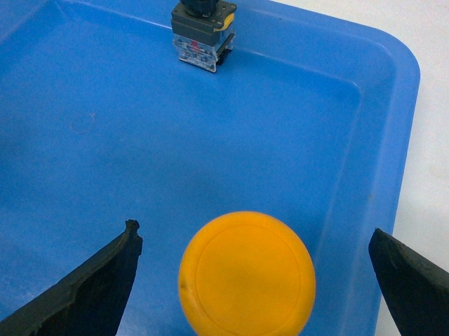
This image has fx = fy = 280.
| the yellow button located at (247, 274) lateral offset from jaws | 0.3 cm left |
